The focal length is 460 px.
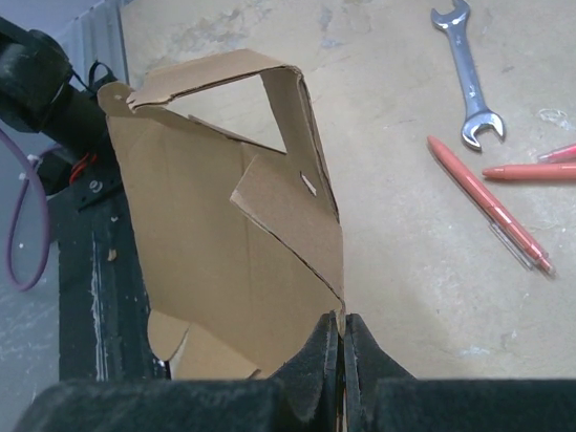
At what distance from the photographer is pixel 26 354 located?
18.88 inches

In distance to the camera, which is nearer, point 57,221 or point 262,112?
point 262,112

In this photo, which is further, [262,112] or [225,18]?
[225,18]

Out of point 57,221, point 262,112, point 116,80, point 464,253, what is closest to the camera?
point 464,253

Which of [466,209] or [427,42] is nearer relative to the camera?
[466,209]

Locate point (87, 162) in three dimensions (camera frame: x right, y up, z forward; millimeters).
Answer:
(-231, 62, 566)

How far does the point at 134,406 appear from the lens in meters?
0.035

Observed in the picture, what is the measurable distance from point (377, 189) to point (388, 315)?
108 mm

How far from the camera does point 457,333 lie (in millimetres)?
296

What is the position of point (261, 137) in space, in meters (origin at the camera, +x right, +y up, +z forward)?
(-0.025, 0.078, 0.469)

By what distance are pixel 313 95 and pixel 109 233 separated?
25.7cm

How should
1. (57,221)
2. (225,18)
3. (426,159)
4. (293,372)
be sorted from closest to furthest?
(293,372) → (426,159) → (57,221) → (225,18)

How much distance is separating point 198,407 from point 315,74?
46.8cm

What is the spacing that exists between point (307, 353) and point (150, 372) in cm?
33.8

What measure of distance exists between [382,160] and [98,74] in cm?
46.4

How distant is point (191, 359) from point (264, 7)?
0.422 m

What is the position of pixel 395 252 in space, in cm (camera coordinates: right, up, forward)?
(8.3, -2.8, 34.5)

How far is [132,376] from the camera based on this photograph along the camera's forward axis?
408 mm

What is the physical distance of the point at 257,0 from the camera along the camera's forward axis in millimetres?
578

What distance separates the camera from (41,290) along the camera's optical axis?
51.4 centimetres

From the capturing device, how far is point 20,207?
1.974ft

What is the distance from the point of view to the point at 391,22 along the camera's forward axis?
45.4 centimetres

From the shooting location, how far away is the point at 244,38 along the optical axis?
0.556m
